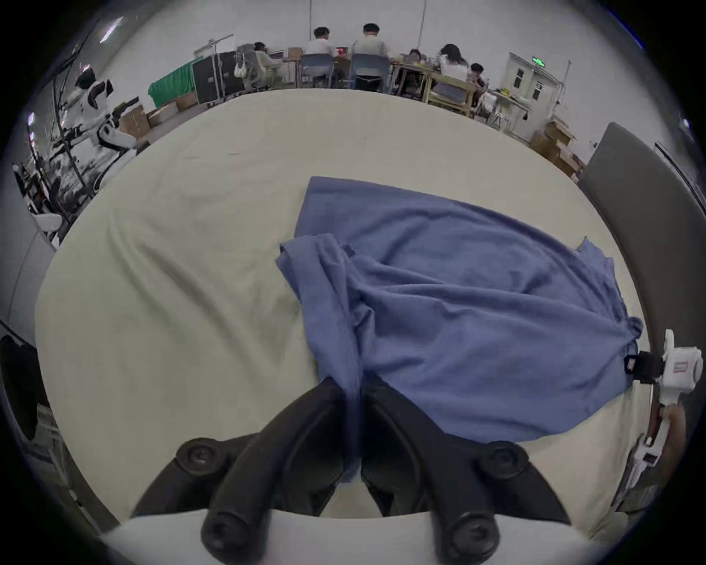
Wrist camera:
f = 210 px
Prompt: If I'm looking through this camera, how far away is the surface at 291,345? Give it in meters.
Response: 0.149

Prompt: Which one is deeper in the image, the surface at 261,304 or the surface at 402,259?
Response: surface at 402,259

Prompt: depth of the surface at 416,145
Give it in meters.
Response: 0.361

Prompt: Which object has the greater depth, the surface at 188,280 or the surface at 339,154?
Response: surface at 339,154

